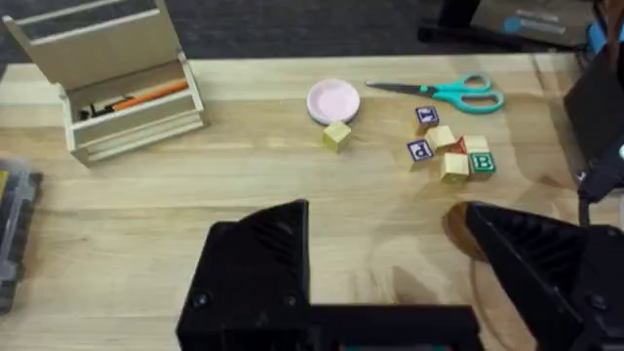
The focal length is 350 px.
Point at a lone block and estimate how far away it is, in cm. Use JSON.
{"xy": [336, 134], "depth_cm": 49.9}
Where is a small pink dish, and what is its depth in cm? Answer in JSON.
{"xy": [333, 99], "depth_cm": 55.9}
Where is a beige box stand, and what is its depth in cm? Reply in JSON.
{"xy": [106, 78], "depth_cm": 53.6}
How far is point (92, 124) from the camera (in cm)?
50.3
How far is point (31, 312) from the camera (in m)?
0.424
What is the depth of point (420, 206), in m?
0.479
